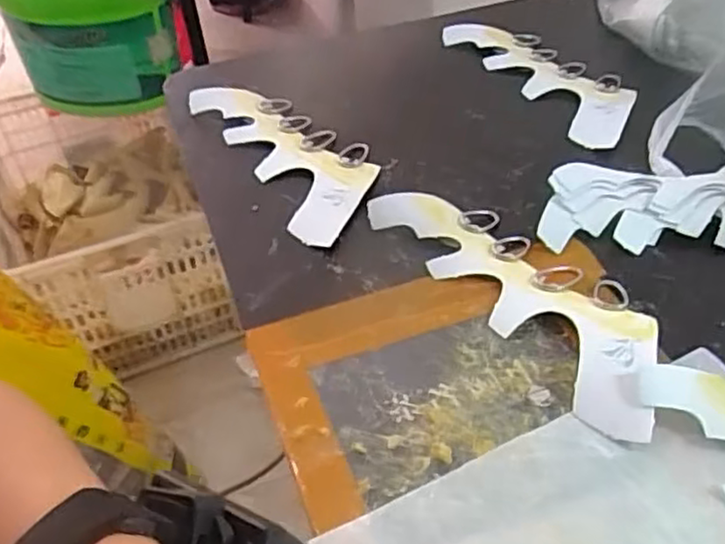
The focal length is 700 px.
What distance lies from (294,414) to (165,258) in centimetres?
92.3

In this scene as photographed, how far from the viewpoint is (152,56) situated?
1357 millimetres

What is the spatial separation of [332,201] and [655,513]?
0.932 ft

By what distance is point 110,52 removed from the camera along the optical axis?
4.345 ft

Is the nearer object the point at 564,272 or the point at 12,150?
the point at 564,272

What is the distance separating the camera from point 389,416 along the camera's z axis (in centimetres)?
36.2

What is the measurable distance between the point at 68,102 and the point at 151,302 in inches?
19.08

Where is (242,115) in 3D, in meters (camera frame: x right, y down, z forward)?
(-0.101, -0.132, 0.590)

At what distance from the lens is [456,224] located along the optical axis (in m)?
0.468

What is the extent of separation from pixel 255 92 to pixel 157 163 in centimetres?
109.7

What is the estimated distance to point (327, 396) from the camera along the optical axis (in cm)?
37.5

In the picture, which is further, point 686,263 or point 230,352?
point 230,352

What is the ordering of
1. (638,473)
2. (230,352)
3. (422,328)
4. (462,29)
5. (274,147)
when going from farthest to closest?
(230,352) → (462,29) → (274,147) → (422,328) → (638,473)

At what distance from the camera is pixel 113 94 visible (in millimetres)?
1390

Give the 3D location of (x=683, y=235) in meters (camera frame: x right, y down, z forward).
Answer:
(0.207, -0.024, 0.453)

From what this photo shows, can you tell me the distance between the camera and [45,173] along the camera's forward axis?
1586 millimetres

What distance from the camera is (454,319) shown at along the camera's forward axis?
1.364 feet

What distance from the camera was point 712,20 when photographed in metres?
0.564

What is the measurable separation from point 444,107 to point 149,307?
844 mm

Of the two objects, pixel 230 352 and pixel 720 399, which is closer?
pixel 720 399

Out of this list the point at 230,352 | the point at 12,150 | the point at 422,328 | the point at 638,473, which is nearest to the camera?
the point at 638,473

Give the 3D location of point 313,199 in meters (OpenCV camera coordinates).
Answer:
(-0.036, -0.052, 0.500)

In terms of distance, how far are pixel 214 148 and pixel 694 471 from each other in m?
0.416
